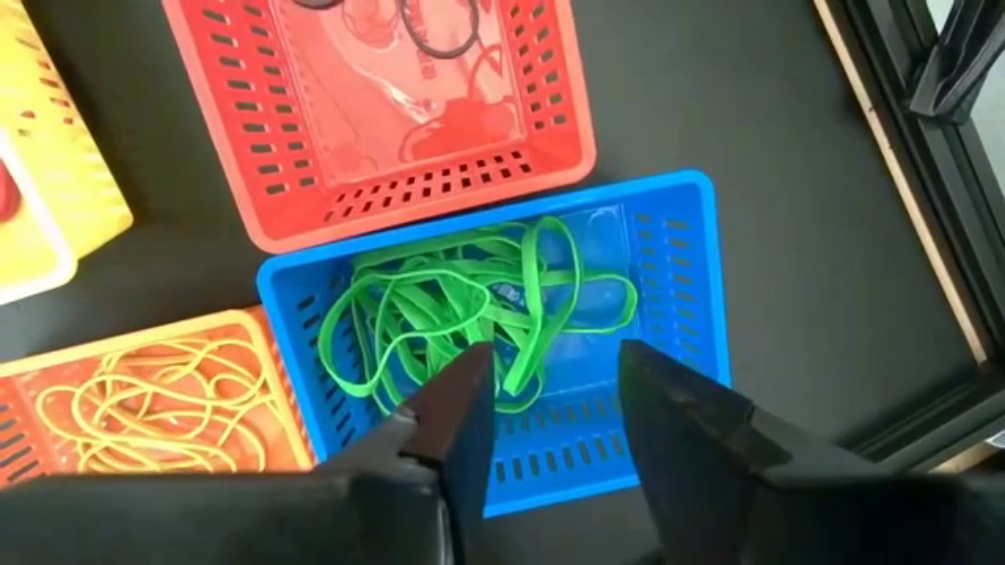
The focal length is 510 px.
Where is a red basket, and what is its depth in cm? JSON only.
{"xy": [379, 135], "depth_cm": 20.8}
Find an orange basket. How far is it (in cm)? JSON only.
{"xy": [162, 399], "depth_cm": 22.9}
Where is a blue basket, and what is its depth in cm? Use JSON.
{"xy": [639, 222], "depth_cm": 21.7}
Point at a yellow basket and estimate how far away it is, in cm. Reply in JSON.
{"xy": [71, 214], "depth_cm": 16.7}
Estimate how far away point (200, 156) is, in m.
0.210
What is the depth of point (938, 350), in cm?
25.2
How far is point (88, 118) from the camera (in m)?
0.204
